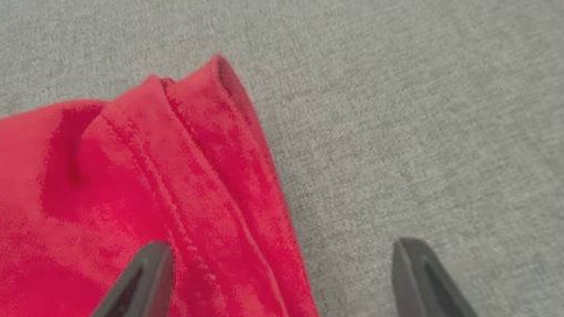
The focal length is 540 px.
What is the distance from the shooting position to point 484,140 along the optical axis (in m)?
0.130

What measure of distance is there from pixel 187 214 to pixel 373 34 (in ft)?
0.260

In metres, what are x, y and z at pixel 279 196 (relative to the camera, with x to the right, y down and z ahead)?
(-0.001, 0.008, 0.117)

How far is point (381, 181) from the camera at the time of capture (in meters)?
0.129

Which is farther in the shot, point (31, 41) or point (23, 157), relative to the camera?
point (31, 41)

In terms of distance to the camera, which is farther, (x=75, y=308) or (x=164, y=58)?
(x=164, y=58)

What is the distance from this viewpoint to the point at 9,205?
12.6 cm

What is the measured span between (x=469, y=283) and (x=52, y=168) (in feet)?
0.326

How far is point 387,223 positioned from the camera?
0.398 feet

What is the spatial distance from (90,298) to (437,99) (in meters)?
0.096

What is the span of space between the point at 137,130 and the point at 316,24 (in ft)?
0.223

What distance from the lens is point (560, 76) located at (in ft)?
0.449

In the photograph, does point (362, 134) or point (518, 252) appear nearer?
point (518, 252)

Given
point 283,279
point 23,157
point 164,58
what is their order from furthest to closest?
1. point 164,58
2. point 23,157
3. point 283,279

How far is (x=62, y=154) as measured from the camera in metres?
0.135

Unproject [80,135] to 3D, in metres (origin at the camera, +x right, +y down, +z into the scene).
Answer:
(-0.051, -0.006, 0.139)

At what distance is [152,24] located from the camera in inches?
7.37

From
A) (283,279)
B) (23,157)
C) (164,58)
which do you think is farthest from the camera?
(164,58)

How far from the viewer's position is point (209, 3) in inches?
7.39

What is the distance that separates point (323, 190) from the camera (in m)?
0.130

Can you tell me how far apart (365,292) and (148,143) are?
5.9 centimetres

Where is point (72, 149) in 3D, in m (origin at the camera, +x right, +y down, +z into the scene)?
(-0.053, -0.002, 0.137)

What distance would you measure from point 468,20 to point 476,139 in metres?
0.043
